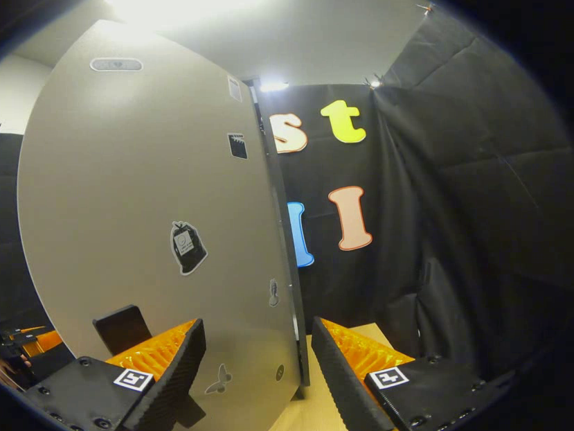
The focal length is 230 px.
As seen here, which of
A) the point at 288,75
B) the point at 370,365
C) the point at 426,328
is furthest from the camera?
the point at 288,75

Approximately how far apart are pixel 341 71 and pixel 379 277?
1405 millimetres

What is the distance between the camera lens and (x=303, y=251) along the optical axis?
3.073ft

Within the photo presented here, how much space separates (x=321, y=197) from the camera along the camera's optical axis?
0.989 m

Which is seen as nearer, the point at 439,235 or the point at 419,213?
the point at 439,235

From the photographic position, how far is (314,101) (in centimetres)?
105.4

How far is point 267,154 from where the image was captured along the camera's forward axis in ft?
1.311

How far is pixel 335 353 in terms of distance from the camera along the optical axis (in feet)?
0.307

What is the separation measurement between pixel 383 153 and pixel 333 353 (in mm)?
1144

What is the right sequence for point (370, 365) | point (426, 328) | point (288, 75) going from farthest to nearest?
point (288, 75), point (426, 328), point (370, 365)

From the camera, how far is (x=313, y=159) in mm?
1006

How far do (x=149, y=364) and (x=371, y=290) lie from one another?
1.096 metres

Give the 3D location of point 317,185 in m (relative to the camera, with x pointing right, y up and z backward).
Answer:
(0.141, 0.155, -0.994)

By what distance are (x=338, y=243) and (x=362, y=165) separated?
445mm

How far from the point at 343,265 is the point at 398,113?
2.916 feet

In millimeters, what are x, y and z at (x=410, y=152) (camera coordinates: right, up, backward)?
(590, 341, -889)

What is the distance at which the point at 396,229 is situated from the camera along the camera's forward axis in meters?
0.991

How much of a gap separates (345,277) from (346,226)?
268 millimetres

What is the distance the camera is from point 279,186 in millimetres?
405

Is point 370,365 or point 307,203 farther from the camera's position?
point 307,203

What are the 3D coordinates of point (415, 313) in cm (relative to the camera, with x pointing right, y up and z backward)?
(68.0, -54.1, -89.4)

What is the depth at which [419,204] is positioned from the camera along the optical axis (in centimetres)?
91.7
